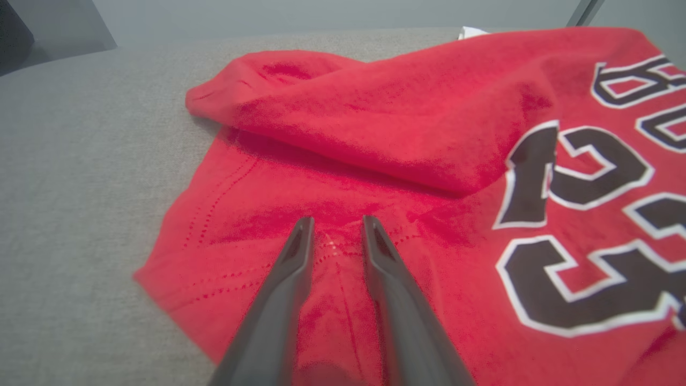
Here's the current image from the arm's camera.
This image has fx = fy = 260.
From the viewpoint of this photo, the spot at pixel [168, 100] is 16cm away.
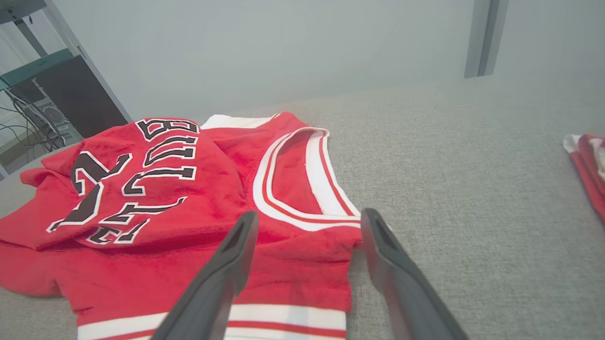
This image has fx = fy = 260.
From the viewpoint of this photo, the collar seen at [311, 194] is 19cm away.
